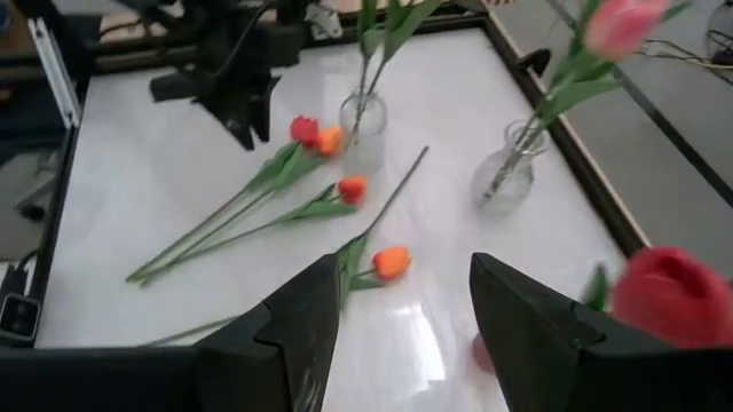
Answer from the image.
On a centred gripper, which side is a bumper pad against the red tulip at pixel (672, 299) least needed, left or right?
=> Left
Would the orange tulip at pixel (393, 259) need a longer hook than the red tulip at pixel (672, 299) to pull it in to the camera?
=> Yes
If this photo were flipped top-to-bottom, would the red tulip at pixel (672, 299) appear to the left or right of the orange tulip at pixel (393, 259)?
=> Right
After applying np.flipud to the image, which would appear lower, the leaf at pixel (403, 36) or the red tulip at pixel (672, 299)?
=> The leaf
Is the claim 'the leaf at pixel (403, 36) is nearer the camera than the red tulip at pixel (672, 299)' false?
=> Yes
